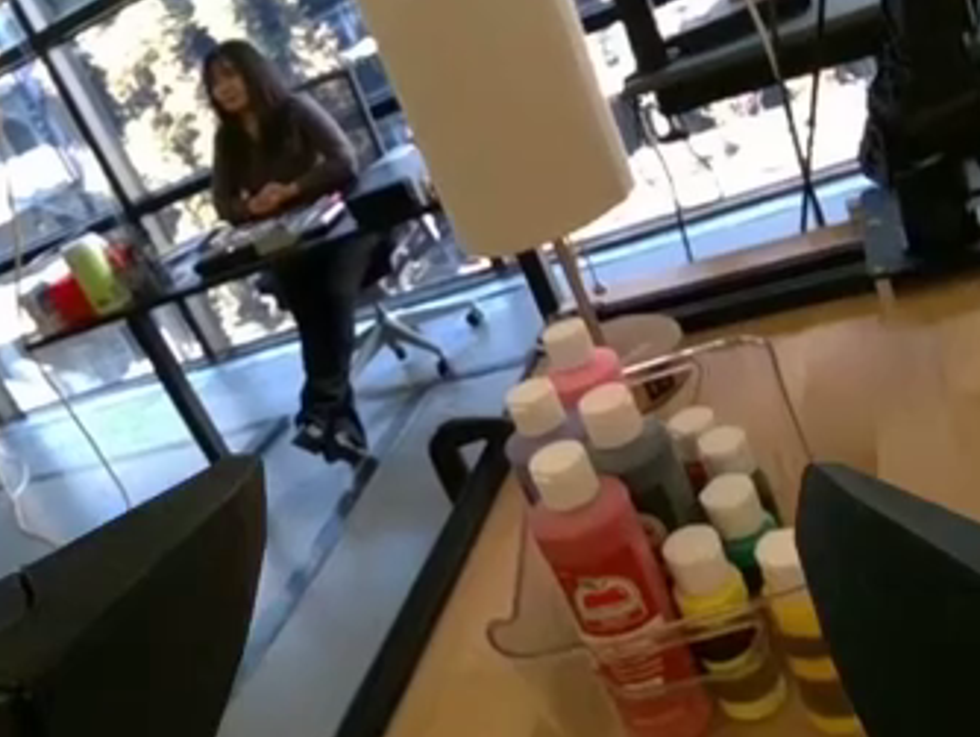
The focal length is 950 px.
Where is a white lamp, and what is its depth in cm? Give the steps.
Position in the image: (467, 7)
Endpoints: (428, 164), (603, 98)
Apparent span = √((603 − 428)² + (164 − 98)²) = 187 px
Real span ≈ 14.4 cm
Depth = focal length × real span ÷ apparent span = 950 × 14.4 ÷ 187 = 73.2 cm
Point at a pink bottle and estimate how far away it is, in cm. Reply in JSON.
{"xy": [585, 521], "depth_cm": 43.5}
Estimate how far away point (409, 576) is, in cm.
234.2
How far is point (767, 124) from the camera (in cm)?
315.1
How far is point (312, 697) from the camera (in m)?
2.065
